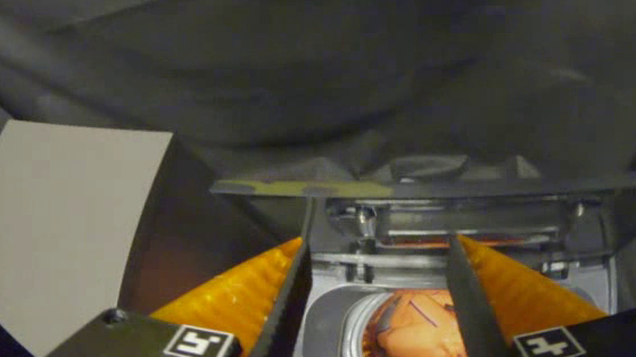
The range from the camera to the lid at pixel (x=463, y=184) is 20.6cm.
In this image, the depth of the spot at pixel (x=389, y=242) is roughly 24.6cm.
Comparing the spot at pixel (x=239, y=108) and the spot at pixel (x=93, y=154), the more distant object is the spot at pixel (x=239, y=108).
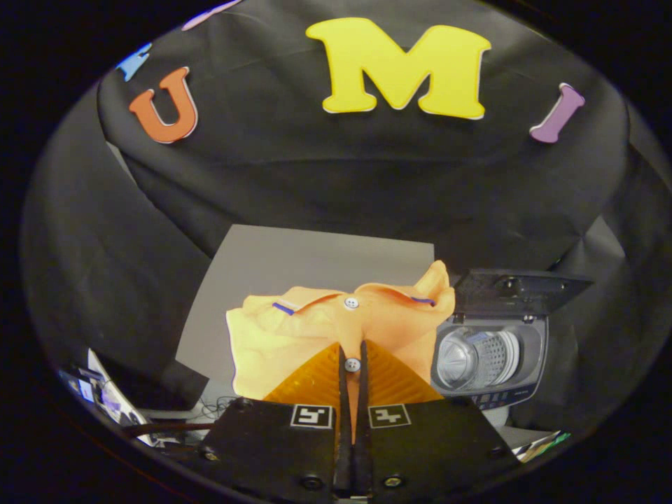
The range from the camera to the grey board at pixel (x=294, y=262) is 32.7cm.
In this image, the depth of the orange collared shirt at pixel (x=294, y=336) is roughly 13.7cm.
Comparing the spot at pixel (x=199, y=168) and the spot at pixel (x=199, y=264), the more distant object is the spot at pixel (x=199, y=264).
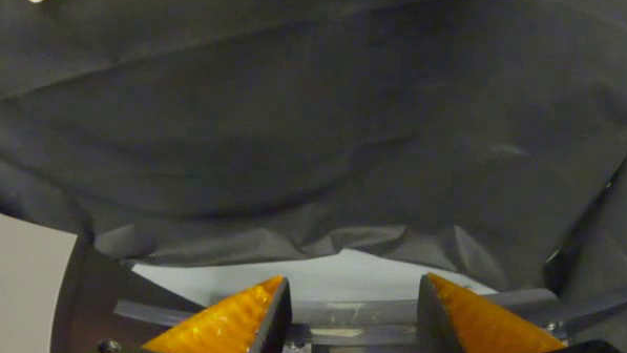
The range from the camera to the black cloth wall at pixel (x=353, y=115) is 60.1cm.
In this image, the depth of the spot at pixel (x=304, y=65) is roughly 48.3cm.
Comparing the spot at pixel (x=120, y=46) and the spot at pixel (x=543, y=137), the more distant object is the spot at pixel (x=543, y=137).
